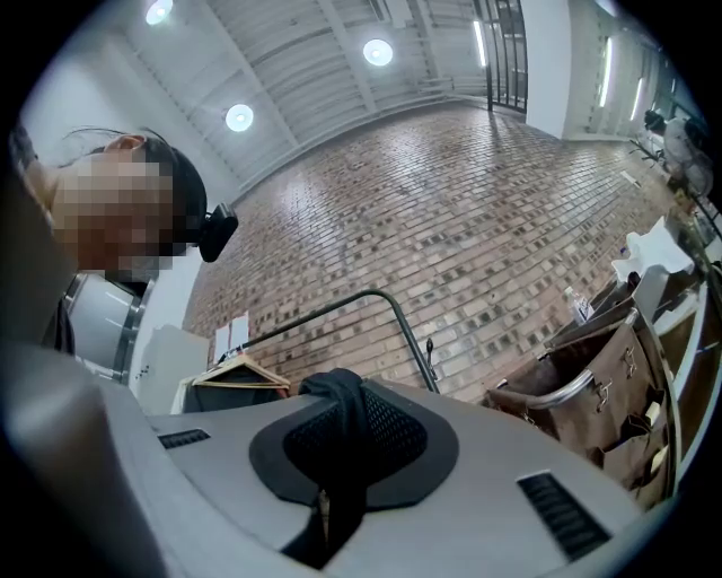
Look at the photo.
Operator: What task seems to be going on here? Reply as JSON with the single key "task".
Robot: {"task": "handling clothes on hangers"}
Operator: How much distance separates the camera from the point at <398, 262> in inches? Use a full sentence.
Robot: The range from the camera to the point at <398, 262> is 37.9 inches.
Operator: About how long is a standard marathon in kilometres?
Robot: About 42.2 kilometres
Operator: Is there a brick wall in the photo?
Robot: Yes, there is.
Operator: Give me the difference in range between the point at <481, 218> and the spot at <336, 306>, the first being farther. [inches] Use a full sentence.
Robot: Relative to the spot at <336, 306>, the point at <481, 218> is further back by 9.5 inches.
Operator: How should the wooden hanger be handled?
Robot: Grip it gently by its wooden frame and keep it level so that anything hanging on it doesn't slip off.
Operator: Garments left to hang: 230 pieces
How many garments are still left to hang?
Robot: 230 pieces
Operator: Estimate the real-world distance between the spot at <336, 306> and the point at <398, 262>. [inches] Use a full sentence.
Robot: The Euclidean distance from the spot at <336, 306> to the point at <398, 262> measures 18.6 inches.
